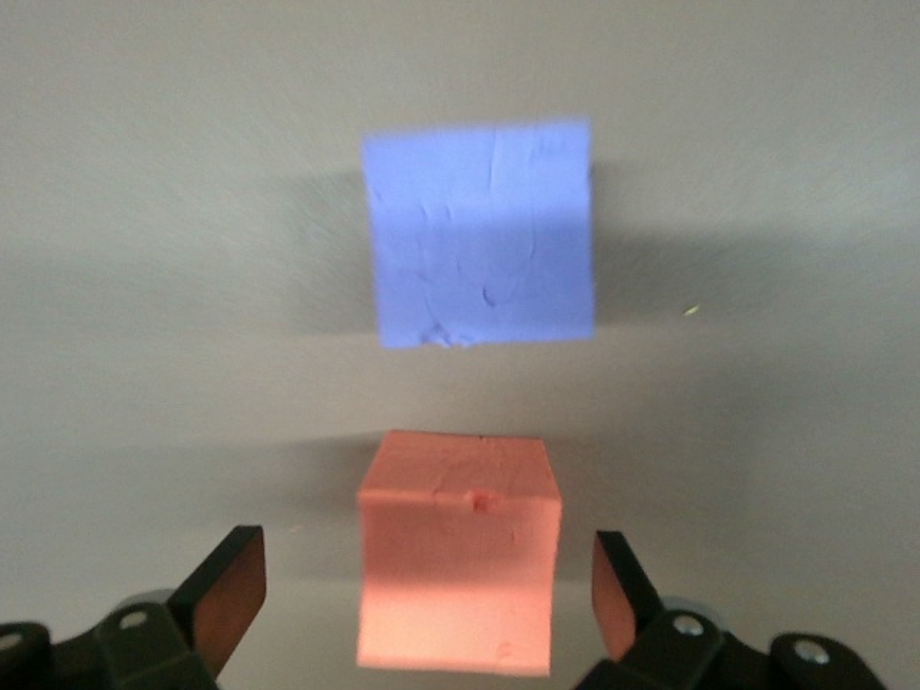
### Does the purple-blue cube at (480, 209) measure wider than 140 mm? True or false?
false

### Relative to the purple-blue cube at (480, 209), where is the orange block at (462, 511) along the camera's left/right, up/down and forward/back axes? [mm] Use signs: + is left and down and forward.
[+5, +89, +13]

